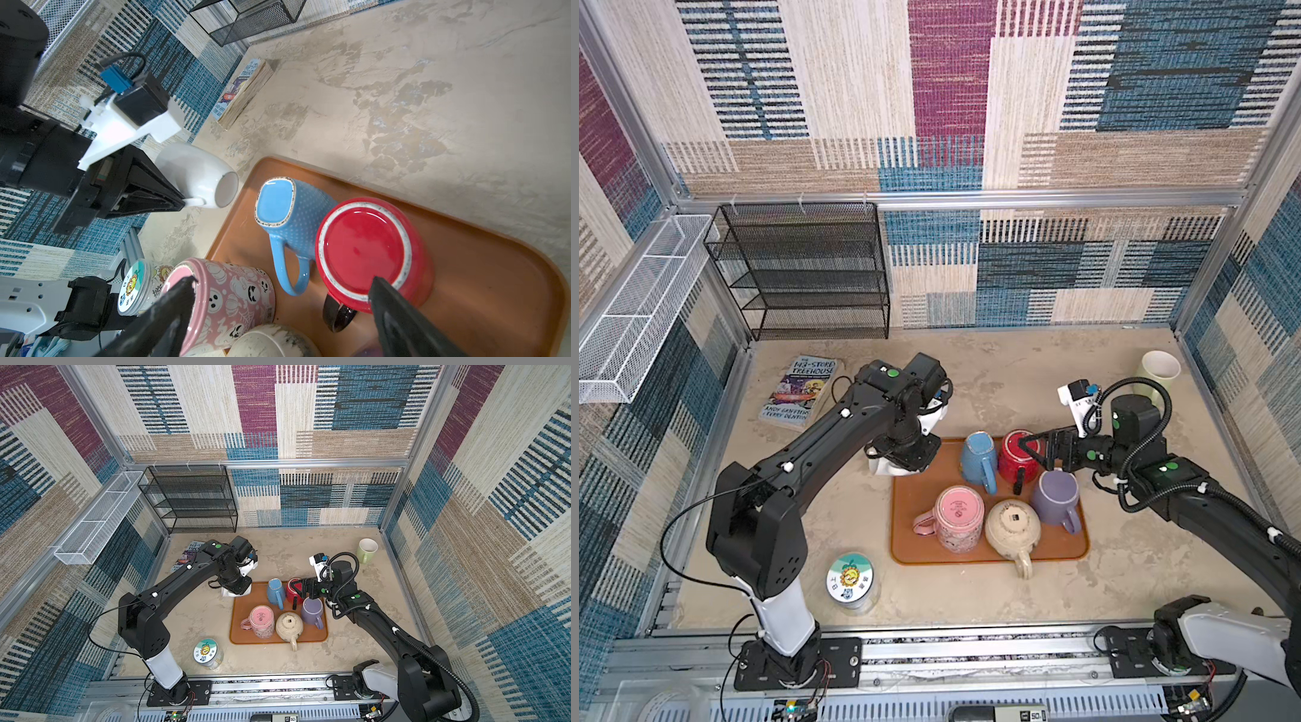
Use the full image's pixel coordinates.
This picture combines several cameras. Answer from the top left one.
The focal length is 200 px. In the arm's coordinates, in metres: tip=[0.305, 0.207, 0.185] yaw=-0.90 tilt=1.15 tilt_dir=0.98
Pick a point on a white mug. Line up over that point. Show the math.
White mug: at (197, 171)
Spot straight below the gripper: (341, 300)
Error right in the picture ≈ -0.156 m
Error up in the picture ≈ 0.144 m
Picture right, in the arm's axes = (cos(yaw), sin(yaw)) = (cos(-0.90), sin(-0.90)) = (0.622, -0.783)
Picture up, in the arm's axes = (-sin(yaw), cos(yaw)) = (0.783, 0.622)
Move = error right × picture right + error up × picture up = -0.156 × (0.622, -0.783) + 0.144 × (0.783, 0.622) = (0.016, 0.212) m
Goal = tip + move = (0.305, 0.207) + (0.016, 0.212) = (0.321, 0.419) m
Length of the move = √(0.016² + 0.212²) = 0.213 m
Lined up before moving (within 0.02 m)? 0.213 ≥ 0.02, so no
